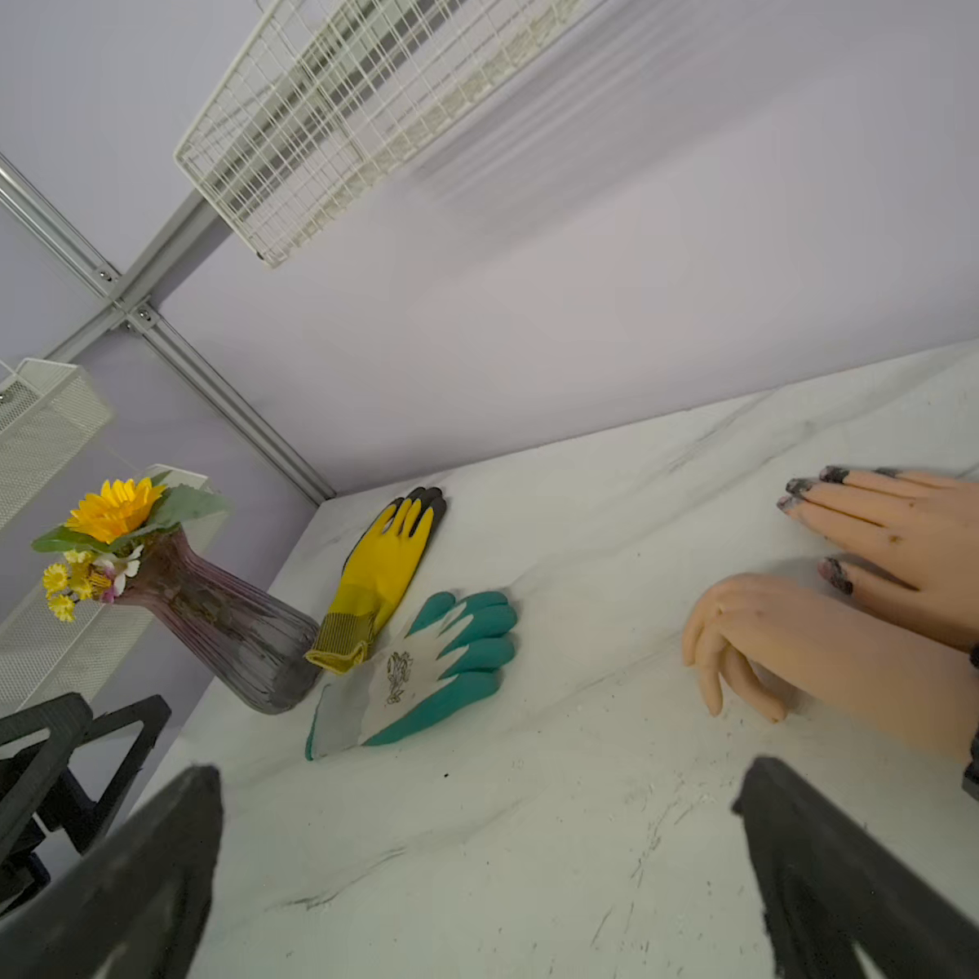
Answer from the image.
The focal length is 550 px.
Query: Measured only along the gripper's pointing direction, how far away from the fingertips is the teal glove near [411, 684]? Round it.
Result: 29 cm
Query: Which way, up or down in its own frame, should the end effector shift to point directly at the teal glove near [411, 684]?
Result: down
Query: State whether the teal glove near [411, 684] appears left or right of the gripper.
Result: left
